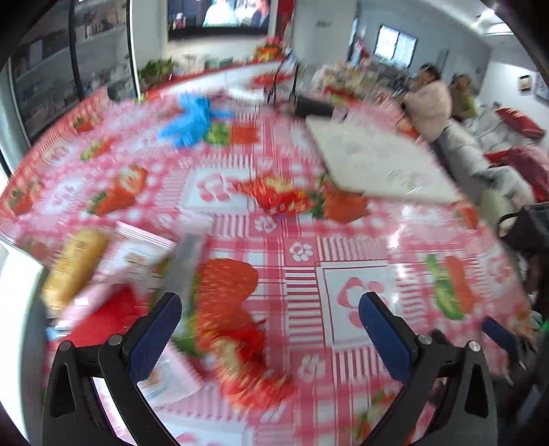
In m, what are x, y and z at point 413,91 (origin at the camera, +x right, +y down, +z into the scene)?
(1.125, -1.117, 1.070)

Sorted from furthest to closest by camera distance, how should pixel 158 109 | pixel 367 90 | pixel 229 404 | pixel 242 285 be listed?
1. pixel 367 90
2. pixel 158 109
3. pixel 242 285
4. pixel 229 404

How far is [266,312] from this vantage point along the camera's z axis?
0.464 ft

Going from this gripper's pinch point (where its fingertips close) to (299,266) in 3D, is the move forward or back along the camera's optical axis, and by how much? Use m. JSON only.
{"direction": "forward", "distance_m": 0.034}

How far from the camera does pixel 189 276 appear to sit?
15.1cm

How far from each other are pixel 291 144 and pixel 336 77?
3.920 feet

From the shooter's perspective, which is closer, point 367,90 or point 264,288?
point 264,288

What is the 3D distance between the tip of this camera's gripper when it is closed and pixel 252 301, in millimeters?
23

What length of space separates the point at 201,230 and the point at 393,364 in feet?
0.554

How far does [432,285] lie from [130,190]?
33.9cm

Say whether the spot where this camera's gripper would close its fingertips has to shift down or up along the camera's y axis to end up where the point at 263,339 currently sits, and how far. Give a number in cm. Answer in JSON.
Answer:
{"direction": "down", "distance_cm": 3.6}

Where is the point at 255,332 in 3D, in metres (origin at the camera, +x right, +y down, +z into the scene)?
(-0.009, 0.066, 0.132)

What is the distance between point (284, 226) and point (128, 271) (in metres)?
0.135

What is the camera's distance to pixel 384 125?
381 millimetres

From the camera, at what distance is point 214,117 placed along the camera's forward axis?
314 millimetres

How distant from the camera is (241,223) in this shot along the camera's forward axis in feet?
0.608

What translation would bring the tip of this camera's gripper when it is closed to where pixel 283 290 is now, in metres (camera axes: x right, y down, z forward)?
(0.011, 0.006, 0.022)

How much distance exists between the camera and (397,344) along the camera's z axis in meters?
0.065

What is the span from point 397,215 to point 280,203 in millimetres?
146

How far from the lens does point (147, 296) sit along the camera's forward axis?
13.0 centimetres

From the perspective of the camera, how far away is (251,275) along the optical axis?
0.515 feet

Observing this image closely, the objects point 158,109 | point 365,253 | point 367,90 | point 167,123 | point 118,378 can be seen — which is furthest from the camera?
point 367,90

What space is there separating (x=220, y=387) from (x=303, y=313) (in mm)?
79

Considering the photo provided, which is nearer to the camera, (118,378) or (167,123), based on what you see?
(118,378)

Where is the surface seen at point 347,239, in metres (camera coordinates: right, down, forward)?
(0.072, 0.005, 0.185)

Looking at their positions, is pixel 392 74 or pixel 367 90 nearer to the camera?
pixel 367 90

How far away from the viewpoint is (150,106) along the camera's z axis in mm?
362
